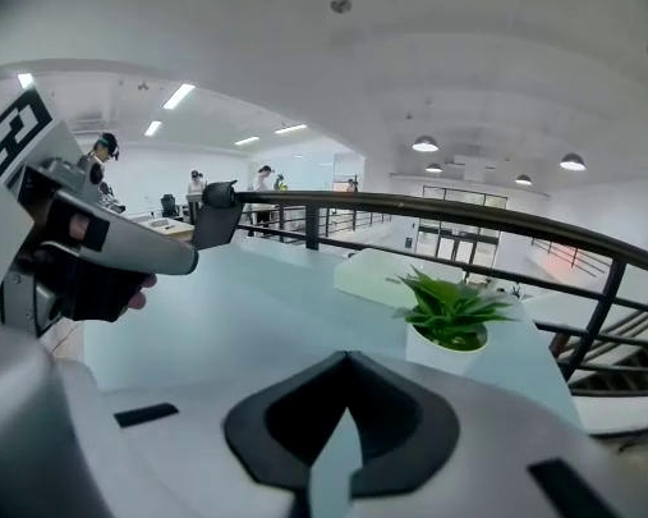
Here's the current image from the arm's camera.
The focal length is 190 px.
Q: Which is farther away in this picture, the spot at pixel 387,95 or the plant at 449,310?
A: The spot at pixel 387,95
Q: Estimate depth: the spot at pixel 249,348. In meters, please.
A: Approximately 0.290 meters
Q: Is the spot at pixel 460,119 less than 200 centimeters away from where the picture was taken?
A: Nope
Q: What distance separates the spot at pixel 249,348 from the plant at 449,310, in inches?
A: Approximately 11.6 inches
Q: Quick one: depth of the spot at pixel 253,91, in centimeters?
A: Approximately 184.5 centimeters
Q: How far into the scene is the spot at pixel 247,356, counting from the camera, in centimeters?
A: Approximately 27.4 centimeters
